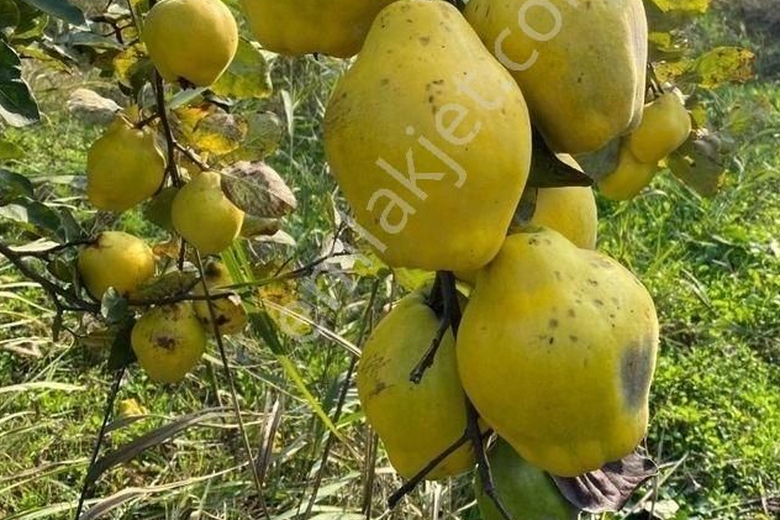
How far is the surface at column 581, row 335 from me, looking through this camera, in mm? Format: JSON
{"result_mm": 601}

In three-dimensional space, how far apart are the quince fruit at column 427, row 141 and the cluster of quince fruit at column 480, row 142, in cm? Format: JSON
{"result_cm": 2.1}

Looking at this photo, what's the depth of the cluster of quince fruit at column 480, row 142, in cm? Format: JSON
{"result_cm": 58.0}

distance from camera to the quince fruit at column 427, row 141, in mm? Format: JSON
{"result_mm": 580}

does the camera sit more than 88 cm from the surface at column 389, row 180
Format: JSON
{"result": false}

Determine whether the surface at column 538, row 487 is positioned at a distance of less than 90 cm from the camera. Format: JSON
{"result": true}

